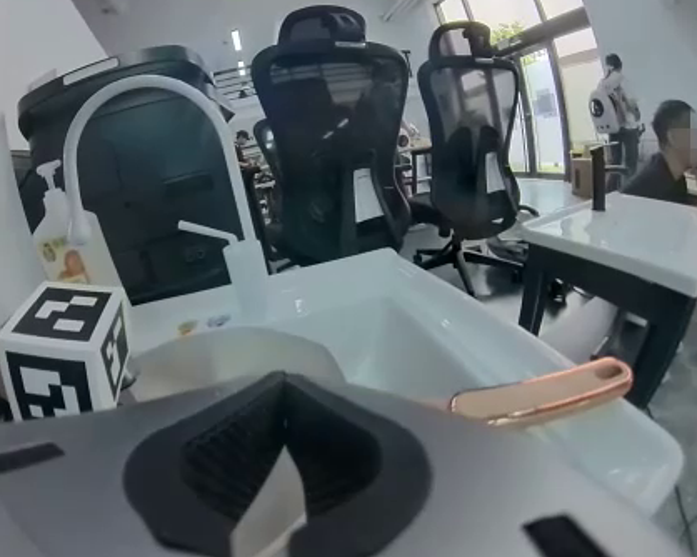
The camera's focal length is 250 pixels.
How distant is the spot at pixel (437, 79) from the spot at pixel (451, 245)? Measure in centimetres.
79.0 centimetres.

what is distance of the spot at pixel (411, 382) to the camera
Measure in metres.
0.308 metres.

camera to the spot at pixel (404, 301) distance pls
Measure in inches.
14.0 inches.

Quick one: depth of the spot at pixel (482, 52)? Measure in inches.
28.2 inches.

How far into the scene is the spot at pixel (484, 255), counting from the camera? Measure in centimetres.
139.6 centimetres.

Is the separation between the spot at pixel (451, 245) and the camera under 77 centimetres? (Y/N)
N.

